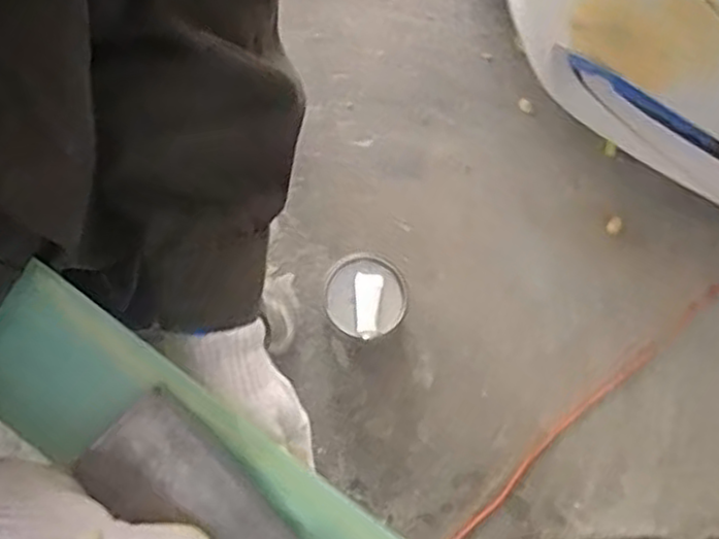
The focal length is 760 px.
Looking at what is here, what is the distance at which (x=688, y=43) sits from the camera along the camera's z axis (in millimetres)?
993

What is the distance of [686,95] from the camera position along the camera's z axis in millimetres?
1060

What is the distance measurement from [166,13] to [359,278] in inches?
38.23

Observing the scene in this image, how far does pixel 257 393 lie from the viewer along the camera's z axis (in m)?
0.430

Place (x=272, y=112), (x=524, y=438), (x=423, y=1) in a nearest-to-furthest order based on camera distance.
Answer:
1. (x=272, y=112)
2. (x=524, y=438)
3. (x=423, y=1)

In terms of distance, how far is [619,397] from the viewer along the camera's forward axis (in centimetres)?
145.3

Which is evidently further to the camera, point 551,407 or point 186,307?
point 551,407

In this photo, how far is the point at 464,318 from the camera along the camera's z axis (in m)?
1.464

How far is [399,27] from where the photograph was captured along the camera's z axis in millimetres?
1569

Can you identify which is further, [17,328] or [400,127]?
[400,127]

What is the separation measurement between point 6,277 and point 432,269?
3.739ft

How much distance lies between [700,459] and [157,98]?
135.9 centimetres

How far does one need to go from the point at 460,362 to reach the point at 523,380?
12.1 cm

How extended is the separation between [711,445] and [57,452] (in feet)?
4.372

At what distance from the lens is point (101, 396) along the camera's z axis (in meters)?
0.432

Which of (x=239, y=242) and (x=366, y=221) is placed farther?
(x=366, y=221)

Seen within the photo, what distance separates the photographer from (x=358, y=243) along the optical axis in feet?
4.860

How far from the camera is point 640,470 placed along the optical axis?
143.3cm

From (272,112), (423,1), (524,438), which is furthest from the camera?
(423,1)

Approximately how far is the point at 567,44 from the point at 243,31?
34.25 inches

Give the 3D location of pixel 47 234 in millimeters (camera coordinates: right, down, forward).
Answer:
(-152, -17, 362)

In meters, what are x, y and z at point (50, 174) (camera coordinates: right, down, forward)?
(-0.137, -0.042, 0.328)

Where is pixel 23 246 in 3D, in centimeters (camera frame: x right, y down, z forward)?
(-17.3, -1.2, 38.2)
